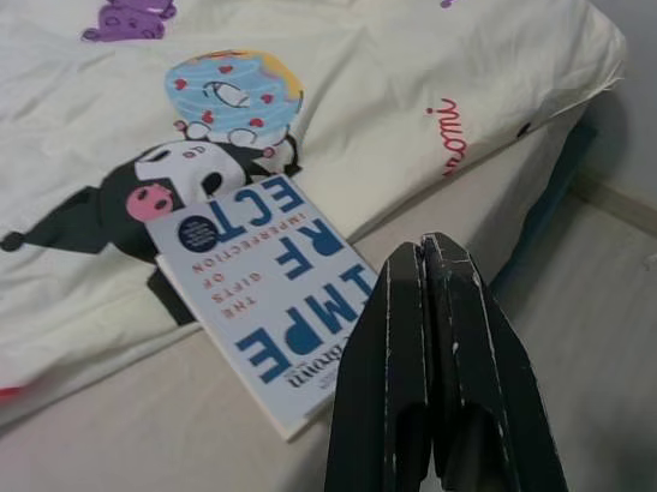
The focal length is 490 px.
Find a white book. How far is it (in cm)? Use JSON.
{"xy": [267, 287], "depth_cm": 39.9}
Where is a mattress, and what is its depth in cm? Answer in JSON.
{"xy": [121, 433], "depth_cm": 37.9}
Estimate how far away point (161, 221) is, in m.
0.392
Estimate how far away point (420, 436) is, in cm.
6.8
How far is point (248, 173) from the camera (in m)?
0.457
